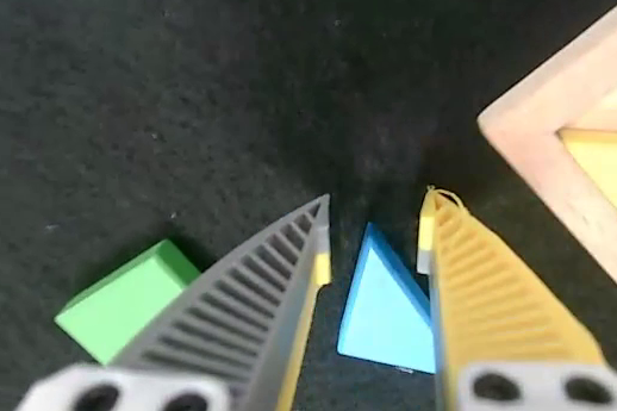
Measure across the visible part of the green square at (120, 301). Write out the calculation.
Actual size ≈ 3.3 cm
Endpoints: (78, 342), (176, 248)
Apparent size = √((176 - 78)² + (342 - 248)²) = 136 px
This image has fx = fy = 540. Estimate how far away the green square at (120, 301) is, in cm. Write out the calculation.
Distance = focal length · actual size / apparent size = 540 · 3.3 / 136 = 13.1 cm
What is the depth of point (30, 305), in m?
0.137
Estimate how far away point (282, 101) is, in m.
0.114
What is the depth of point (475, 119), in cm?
11.3
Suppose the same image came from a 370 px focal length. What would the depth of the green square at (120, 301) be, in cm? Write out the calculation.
Distance = focal length · actual size / apparent size = 370 · 3.3 / 136 = 9.0 cm
